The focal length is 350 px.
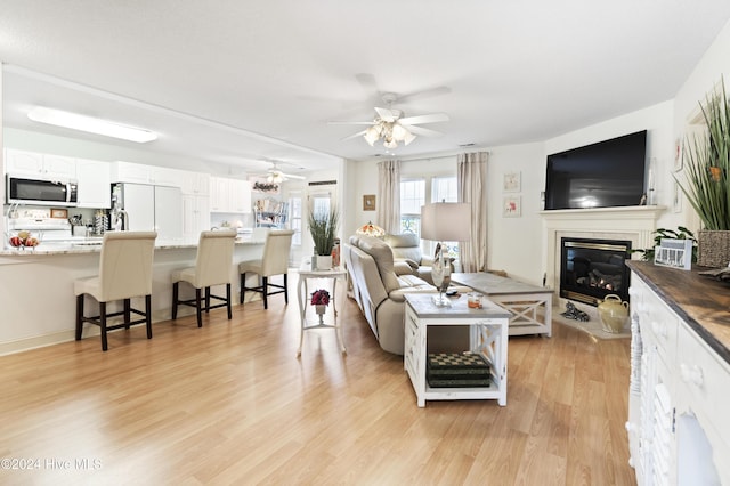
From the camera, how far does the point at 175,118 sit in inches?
165

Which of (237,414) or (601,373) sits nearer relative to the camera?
(237,414)

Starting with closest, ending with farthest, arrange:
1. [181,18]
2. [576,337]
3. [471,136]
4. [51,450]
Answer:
[51,450], [181,18], [576,337], [471,136]

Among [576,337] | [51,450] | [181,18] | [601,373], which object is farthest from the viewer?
[576,337]

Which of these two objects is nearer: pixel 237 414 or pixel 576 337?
pixel 237 414

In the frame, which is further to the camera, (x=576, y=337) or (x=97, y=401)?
(x=576, y=337)

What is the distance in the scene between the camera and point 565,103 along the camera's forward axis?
11.9 ft

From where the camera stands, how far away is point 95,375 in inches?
100

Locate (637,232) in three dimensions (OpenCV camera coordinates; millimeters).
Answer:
(3020, -120, 3875)

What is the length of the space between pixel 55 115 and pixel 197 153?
8.08ft

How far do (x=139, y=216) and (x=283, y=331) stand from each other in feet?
12.4

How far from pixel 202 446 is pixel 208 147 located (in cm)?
525

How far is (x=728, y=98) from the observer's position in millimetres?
2188

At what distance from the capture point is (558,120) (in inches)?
166

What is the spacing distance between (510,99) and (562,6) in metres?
1.56

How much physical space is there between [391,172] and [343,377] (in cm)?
463

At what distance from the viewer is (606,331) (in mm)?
3760

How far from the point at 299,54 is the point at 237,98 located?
49.1 inches

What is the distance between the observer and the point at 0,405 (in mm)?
2125

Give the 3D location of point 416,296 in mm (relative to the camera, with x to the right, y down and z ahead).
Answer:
(398, 407, 2678)

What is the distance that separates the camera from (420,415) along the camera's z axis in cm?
210

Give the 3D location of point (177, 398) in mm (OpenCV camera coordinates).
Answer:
(-1212, 1005, 2254)

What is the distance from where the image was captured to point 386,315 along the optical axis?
288 cm
